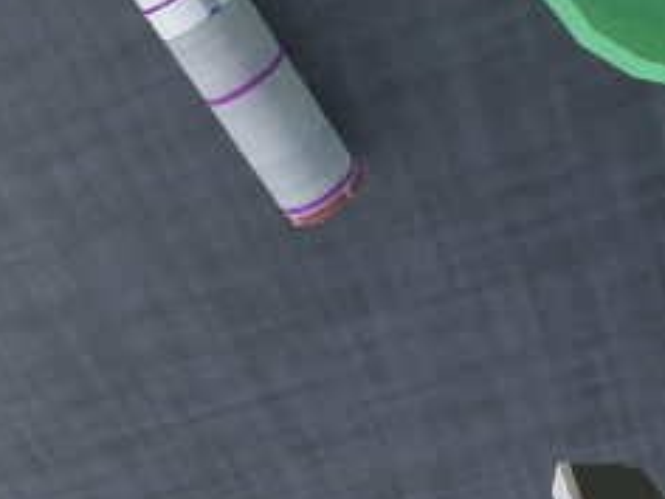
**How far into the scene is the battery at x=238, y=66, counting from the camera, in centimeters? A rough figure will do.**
It's 19cm away.

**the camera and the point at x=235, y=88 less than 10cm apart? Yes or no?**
no

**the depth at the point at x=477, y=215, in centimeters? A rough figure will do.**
Its depth is about 23cm.

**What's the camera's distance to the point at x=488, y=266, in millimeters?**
232mm or so.

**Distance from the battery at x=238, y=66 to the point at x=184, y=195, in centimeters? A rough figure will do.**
The distance is about 4cm.

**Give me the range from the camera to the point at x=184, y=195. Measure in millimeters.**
Approximately 224mm.

